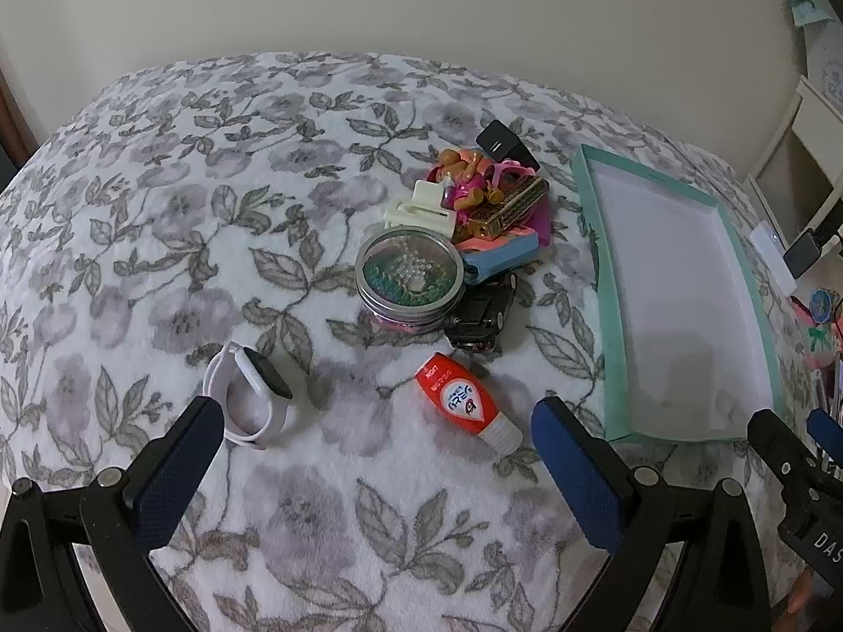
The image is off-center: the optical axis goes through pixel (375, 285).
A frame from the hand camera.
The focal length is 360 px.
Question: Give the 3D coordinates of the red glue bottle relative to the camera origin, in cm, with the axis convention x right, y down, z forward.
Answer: (4.5, 5.5, 19.9)

